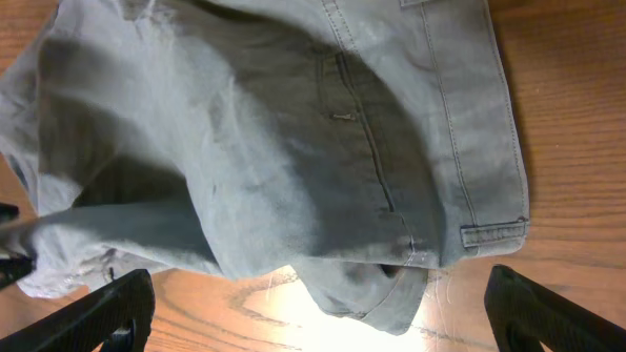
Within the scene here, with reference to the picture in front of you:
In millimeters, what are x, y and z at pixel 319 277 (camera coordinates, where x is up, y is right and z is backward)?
(-54, 3, -181)

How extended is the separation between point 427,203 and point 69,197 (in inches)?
13.92

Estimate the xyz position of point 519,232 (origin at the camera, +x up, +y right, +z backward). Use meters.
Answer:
(-0.035, 0.126, -0.206)

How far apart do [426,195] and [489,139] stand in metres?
0.056

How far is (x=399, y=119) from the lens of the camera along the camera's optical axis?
227mm

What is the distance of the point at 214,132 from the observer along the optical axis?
18.9cm

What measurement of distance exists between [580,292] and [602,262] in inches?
0.97

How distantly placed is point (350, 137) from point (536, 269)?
0.159 metres

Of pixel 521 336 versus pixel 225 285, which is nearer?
pixel 521 336

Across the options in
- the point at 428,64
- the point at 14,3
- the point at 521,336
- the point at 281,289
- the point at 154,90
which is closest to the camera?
the point at 521,336

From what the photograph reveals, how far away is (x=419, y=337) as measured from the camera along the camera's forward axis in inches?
10.49

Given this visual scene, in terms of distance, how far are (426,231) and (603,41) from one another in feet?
0.532

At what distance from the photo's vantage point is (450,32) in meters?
0.217

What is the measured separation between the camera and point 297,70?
0.763ft

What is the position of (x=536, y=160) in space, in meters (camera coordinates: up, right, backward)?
(0.011, 0.148, -0.224)

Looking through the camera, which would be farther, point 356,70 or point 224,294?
point 224,294

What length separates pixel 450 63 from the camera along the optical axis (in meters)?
0.218

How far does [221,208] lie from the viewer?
19.1 centimetres

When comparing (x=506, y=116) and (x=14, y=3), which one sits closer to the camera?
(x=506, y=116)

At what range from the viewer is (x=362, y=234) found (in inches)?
6.65

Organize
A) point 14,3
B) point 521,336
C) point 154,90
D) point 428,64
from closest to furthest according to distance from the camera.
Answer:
1. point 521,336
2. point 428,64
3. point 154,90
4. point 14,3

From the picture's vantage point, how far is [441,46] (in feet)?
0.721

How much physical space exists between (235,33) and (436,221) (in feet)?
0.626
